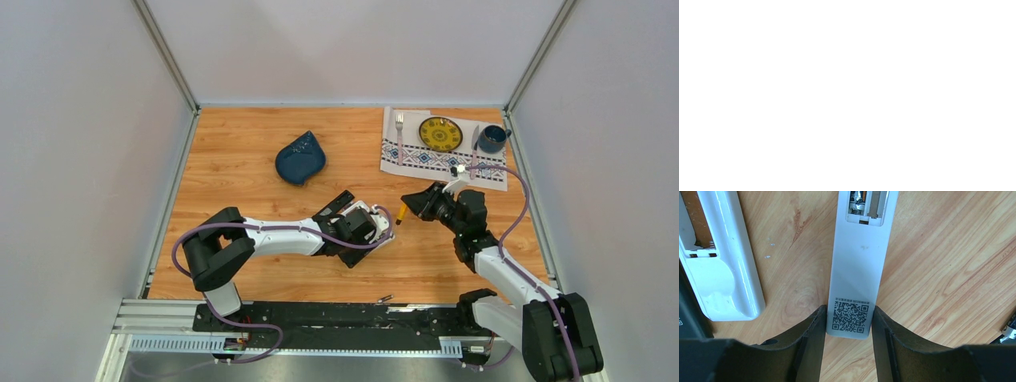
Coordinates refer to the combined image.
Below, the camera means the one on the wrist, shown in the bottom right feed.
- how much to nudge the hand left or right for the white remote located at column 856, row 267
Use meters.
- 0.005 m right.
